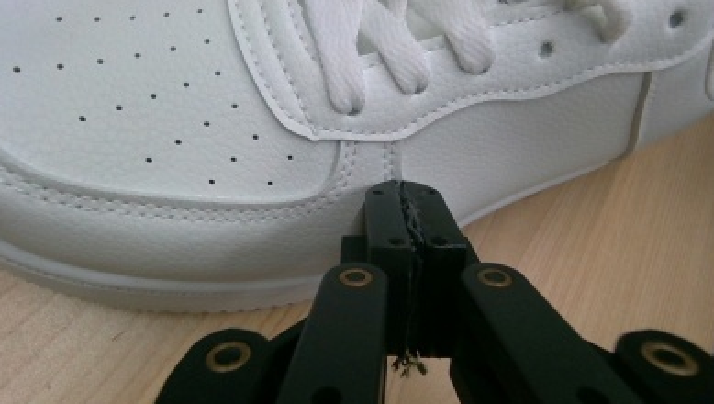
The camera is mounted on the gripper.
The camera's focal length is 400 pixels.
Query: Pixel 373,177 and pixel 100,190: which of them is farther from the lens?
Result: pixel 373,177
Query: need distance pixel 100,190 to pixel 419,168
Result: approx. 8.1 cm
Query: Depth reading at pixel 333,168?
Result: approx. 10.3 cm
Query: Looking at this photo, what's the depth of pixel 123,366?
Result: approx. 11.6 cm
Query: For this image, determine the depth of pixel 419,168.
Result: approx. 11.7 cm
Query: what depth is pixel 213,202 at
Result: approx. 9.5 cm
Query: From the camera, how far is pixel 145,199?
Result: approx. 9.1 cm
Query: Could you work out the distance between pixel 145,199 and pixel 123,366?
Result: approx. 5.9 cm
